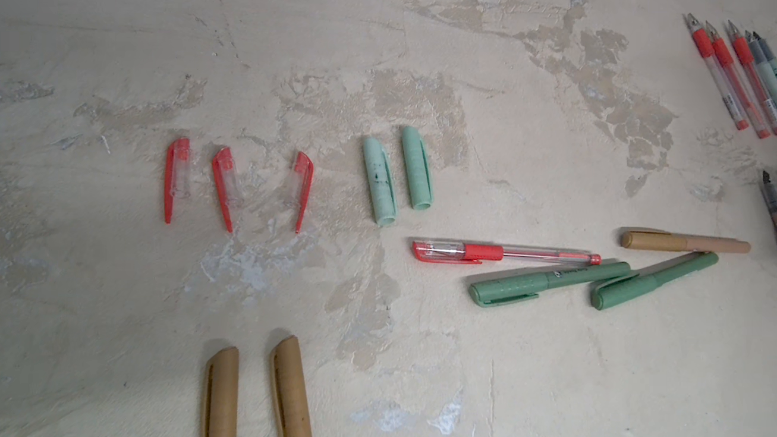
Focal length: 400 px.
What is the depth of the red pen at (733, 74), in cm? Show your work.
Actual size ≈ 13.7 cm
Opposite edges: (707, 23), (765, 137)
Apparent size = √((765 − 707)² + (137 − 23)²) = 128 px
Depth = focal length × actual size ÷ apparent size = 400 × 13.7 ÷ 128 = 42.8 cm
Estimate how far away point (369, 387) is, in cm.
24.1
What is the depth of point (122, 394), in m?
0.21
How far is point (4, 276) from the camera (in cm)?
20.7
